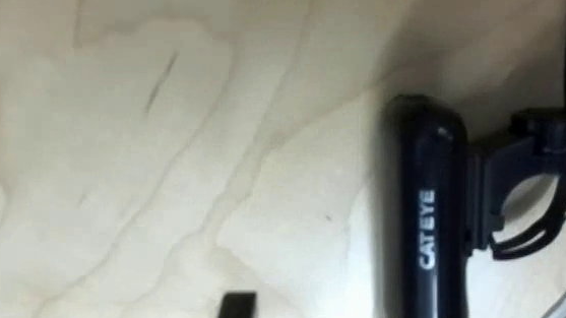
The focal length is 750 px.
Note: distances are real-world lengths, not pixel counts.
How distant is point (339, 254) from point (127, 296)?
0.07 meters

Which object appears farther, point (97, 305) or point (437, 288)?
point (97, 305)

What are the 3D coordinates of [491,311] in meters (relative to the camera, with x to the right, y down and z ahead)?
(0.068, 0.050, 0.238)

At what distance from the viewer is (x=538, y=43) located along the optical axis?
222 mm

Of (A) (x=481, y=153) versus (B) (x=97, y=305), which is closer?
(A) (x=481, y=153)

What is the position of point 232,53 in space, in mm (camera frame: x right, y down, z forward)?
(-15, -31, 228)

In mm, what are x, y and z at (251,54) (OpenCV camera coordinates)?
(-9, -31, 227)

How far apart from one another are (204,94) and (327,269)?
67 millimetres

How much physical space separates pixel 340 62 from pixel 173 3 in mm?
52

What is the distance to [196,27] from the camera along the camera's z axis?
227 mm

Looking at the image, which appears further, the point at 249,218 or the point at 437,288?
the point at 249,218

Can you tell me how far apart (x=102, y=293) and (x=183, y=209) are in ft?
0.13

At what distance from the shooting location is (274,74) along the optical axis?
0.23m

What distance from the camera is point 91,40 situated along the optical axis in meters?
0.23

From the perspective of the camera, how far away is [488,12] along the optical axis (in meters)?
0.22

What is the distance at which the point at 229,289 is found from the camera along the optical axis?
241 millimetres

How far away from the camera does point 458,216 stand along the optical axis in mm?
201

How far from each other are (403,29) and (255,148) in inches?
2.24

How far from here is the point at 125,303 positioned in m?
0.24

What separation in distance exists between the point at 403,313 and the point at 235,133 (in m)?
0.07

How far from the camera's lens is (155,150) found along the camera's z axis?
234 mm
